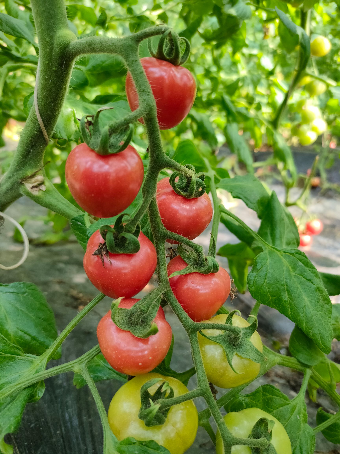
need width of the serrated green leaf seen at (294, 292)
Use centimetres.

3.2 centimetres

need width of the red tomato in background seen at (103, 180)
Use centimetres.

3.1 centimetres

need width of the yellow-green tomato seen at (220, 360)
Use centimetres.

3.2 centimetres

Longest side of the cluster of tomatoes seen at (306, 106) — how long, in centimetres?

14.2 centimetres

